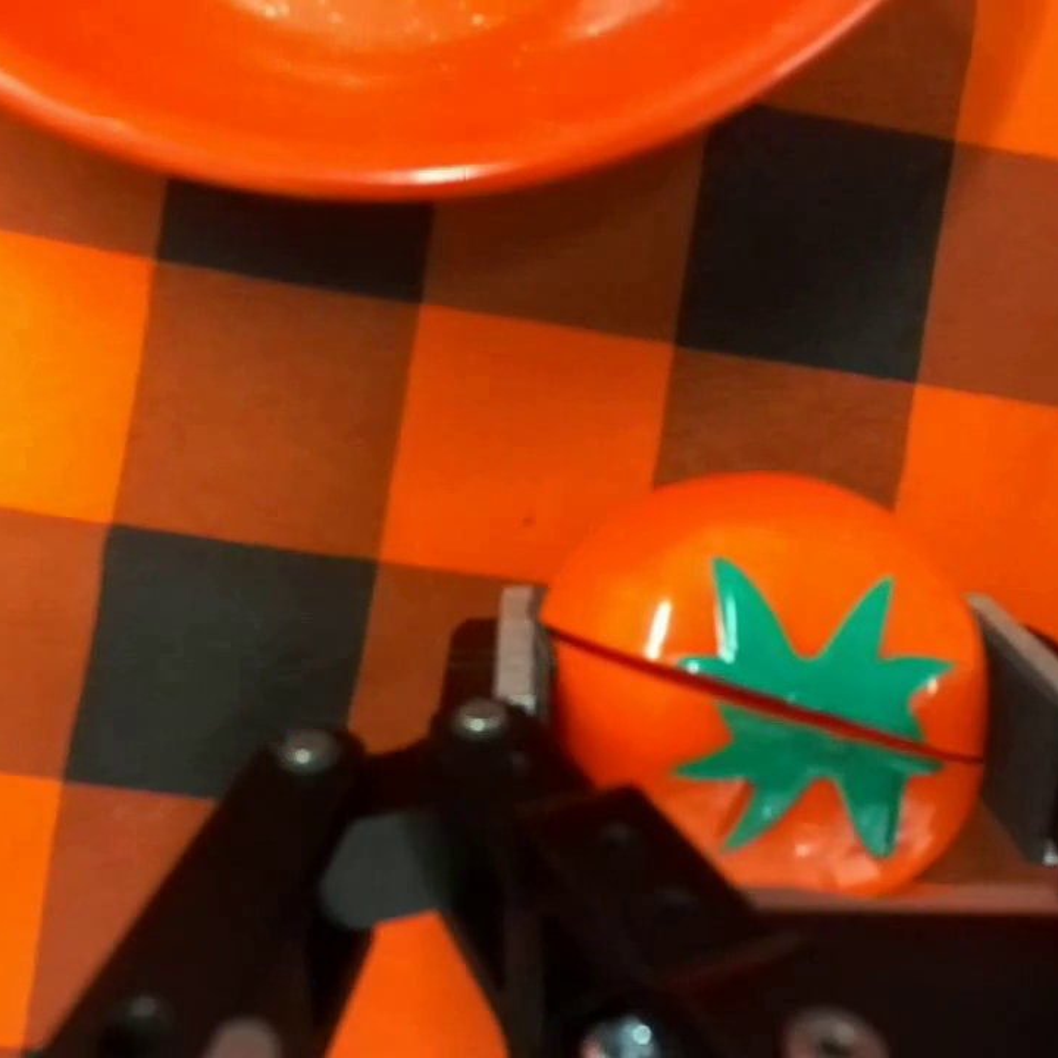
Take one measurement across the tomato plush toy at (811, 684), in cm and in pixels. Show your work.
Real size ≈ 5.5 cm
Edges: (557, 666), (985, 697)
Apparent size = sqrt((985 - 557)^2 + (697 - 666)^2) = 429 px
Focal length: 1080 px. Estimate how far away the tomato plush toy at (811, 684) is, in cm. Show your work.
Depth = focal length * real size / apparent size = 1080 * 5.5 / 429 = 13.8 cm
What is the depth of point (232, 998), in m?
0.085
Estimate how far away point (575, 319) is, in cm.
17.0
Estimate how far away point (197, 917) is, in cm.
9.2
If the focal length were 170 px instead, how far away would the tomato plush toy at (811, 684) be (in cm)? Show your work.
Depth = focal length * real size / apparent size = 170 * 5.5 / 429 = 2.2 cm
